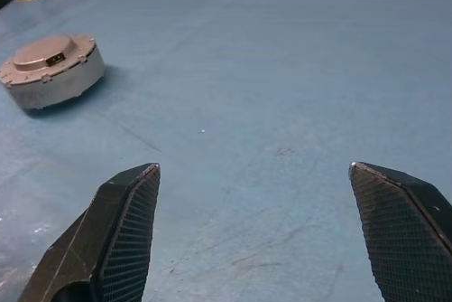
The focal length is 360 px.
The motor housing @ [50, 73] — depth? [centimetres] 32.1cm
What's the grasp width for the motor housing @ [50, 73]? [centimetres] 9.2cm
